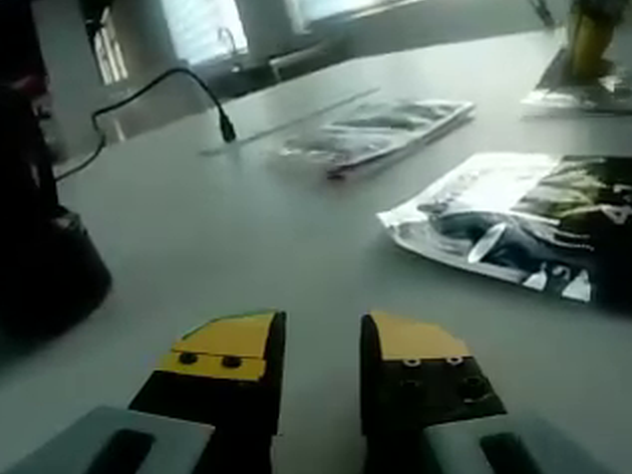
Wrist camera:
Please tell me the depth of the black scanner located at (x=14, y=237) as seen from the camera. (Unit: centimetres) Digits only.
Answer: 19.2
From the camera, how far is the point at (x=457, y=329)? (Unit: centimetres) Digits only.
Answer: 14.9
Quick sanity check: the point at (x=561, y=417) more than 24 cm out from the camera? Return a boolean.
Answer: False
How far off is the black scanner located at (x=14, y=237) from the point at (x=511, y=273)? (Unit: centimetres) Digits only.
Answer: 24.5
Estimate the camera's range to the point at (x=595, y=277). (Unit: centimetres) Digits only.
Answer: 13.4
